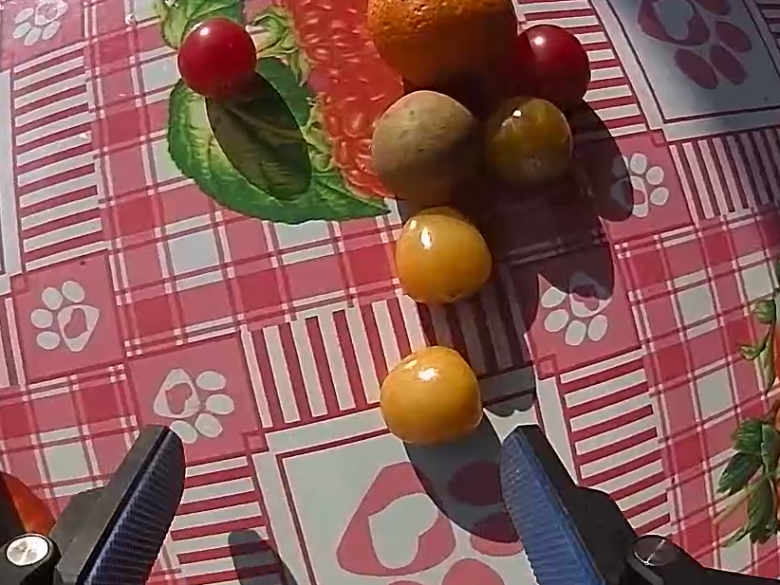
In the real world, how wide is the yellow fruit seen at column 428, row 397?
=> 2.1 centimetres
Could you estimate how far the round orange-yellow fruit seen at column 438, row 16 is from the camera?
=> 11.8 centimetres
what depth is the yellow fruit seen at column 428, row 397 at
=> 11.9 centimetres
